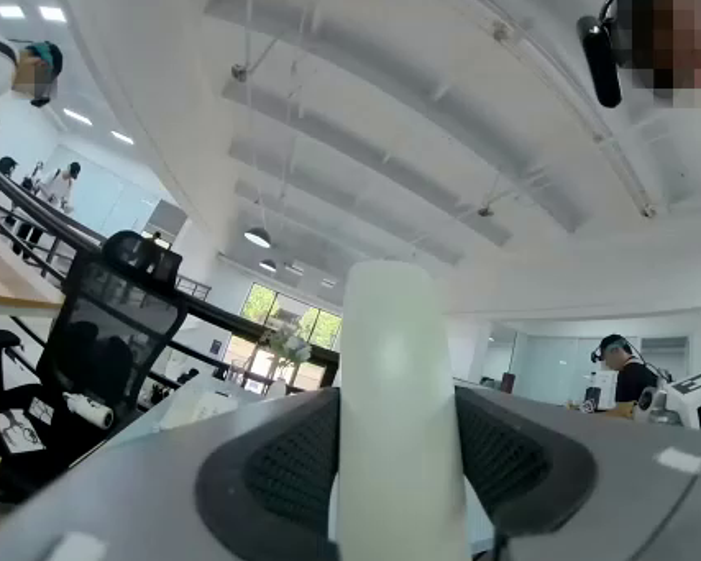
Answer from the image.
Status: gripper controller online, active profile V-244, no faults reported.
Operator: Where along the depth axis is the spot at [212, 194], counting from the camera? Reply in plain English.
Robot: Maybe 4.89 m.
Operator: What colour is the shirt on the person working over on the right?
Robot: The shirt is black.
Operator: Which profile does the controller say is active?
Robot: The active profile is V-244.
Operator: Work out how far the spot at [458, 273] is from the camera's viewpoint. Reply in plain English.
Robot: Somewhere near 5.03 m.
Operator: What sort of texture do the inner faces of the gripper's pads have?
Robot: A fine grid-like texture
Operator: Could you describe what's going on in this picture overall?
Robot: A gripper with two dark pads is holding a pale, rounded upright object in a bright indoor workspace. Several people are around the room, some wearing headgear, and there is a mesh-backed chair on the left. Tall windows in the background show greenery outside.
